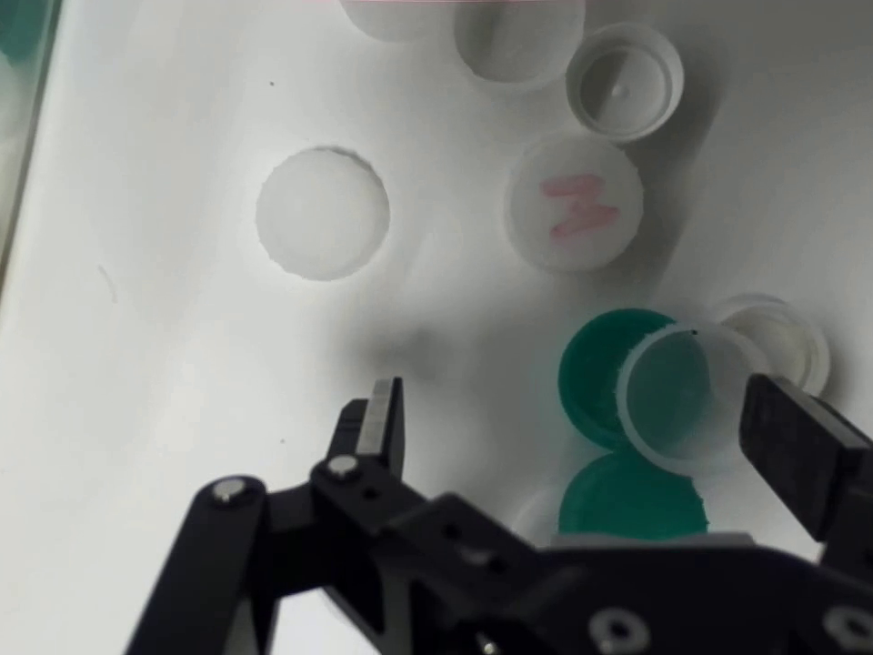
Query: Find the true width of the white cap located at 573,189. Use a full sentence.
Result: The width across the white cap located at 573,189 works out to 1.5 inches.
